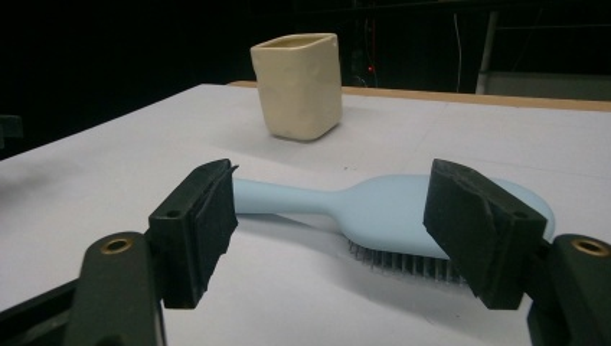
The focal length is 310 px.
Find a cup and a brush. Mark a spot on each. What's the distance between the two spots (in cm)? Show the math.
Cup: pixel (299, 85), depth ≈ 32.9 cm
Brush: pixel (375, 209), depth ≈ 18.9 cm
Offset across the image ≈ 12.4 cm
Depth offset = 32.9 − 18.9 = 14.0 cm
Distance = √(offset across the image² + depth offset²) = √(12.4² + 14.0²) = 18.7 cm
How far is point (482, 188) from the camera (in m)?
0.082
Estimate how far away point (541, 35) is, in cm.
132.6
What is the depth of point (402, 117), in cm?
39.7
